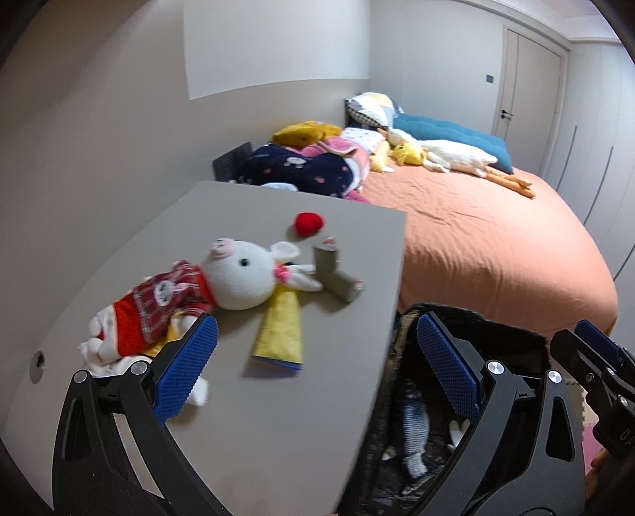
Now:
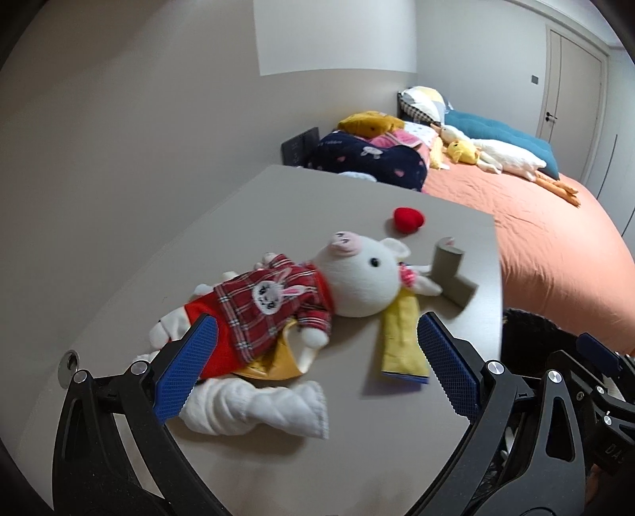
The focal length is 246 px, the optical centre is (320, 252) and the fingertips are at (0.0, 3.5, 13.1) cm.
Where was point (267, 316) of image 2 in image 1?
[162, 307]
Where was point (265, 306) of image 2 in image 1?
[161, 299]
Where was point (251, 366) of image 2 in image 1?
[154, 347]
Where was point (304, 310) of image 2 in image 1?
[189, 303]
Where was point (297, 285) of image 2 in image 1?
[182, 283]
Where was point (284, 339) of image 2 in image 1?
[172, 324]
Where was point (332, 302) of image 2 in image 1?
[212, 296]
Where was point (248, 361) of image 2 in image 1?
[149, 342]
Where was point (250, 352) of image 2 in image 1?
[150, 335]
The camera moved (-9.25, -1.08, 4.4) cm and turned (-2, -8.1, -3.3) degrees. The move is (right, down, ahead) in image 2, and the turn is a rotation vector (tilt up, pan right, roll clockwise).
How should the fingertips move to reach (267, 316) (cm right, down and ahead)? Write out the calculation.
Match in image 1: (162, 307)
Lens distortion: too large to triangulate
Depth by eye ≈ 18.9 cm
Right of the camera ≈ -4.3 cm
Down from the camera ≈ 5.1 cm
From the fingertips = (right, down, depth) - fingertips = (-4.3, 5.1, 18.9) - (0.0, 3.5, 13.1) = (-4.3, 1.6, 5.8) cm
Between the fingers? no
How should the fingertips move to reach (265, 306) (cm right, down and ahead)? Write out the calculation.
Match in image 1: (161, 299)
Lens distortion: too large to triangulate
Depth by eye ≈ 19.7 cm
Right of the camera ≈ -4.6 cm
Down from the camera ≈ 4.4 cm
From the fingertips = (right, down, depth) - fingertips = (-4.6, 4.4, 19.7) - (0.0, 3.5, 13.1) = (-4.6, 0.9, 6.6) cm
Between the fingers? no
